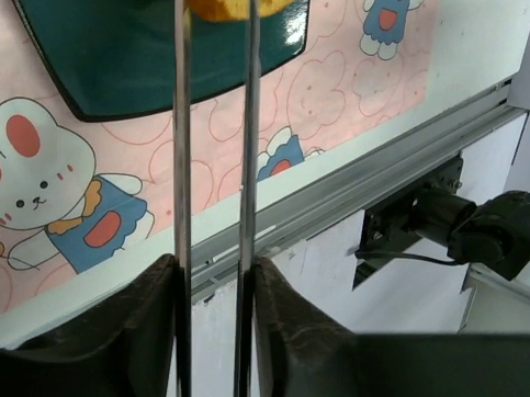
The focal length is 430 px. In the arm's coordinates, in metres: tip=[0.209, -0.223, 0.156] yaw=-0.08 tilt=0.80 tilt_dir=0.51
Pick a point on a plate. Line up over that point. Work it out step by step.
Plate: at (99, 23)
Going straight down, the gripper lands at: (63, 159)
Error right in the image: about 0.022 m
Error up in the image: about 0.071 m
Image right, in the arm's axes = (cos(yaw), sin(yaw)) = (cos(-0.08), sin(-0.08)) = (0.997, -0.080)
Image up, in the arm's axes = (-sin(yaw), cos(yaw)) = (0.080, 0.997)
Move = error right * image right + error up * image up = 0.022 * (0.997, -0.080) + 0.071 * (0.080, 0.997) = (0.028, 0.069) m
New position = tip + move = (0.209, -0.223) + (0.028, 0.069) = (0.237, -0.154) m
Length of the move = sqrt(0.028^2 + 0.069^2) = 0.074 m
Lined up to begin with (within 0.02 m)? 0.074 >= 0.02, so no
